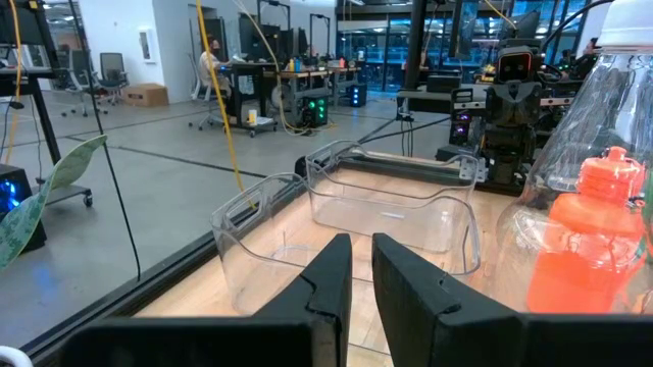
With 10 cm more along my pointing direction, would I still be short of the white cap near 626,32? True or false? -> false
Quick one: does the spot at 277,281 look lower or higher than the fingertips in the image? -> lower
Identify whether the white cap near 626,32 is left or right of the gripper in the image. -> right
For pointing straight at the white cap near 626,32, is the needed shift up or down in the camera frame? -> up
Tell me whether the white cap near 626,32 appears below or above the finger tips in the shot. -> above
